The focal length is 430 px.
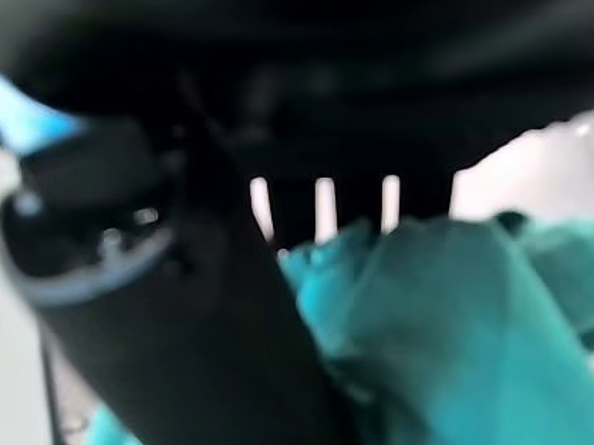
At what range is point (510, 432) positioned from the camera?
7.3 centimetres

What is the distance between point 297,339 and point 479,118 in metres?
0.046

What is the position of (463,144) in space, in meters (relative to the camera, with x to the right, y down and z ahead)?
(0.030, -0.014, 0.076)

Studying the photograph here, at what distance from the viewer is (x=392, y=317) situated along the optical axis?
0.091 metres

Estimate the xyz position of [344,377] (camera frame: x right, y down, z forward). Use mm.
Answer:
(10, 33, 87)

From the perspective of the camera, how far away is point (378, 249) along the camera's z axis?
104 millimetres

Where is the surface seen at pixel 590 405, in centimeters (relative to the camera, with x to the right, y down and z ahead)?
(5.9, 3.7, 7.6)

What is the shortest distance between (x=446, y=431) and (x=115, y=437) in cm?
7.3

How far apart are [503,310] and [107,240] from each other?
0.074 metres

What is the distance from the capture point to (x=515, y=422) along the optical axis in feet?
0.243

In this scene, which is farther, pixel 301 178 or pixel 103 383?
pixel 301 178

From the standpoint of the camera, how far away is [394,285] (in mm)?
96

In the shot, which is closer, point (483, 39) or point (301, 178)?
point (483, 39)

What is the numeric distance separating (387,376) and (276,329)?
3.3cm

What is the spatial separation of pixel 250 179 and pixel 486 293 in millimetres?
55

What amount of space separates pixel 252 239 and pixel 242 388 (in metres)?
0.023

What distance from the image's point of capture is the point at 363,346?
3.53 inches

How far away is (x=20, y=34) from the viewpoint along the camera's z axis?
0.056m

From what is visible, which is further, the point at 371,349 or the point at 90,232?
the point at 371,349

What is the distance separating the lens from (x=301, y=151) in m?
0.076

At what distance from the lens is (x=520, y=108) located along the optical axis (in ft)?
0.211
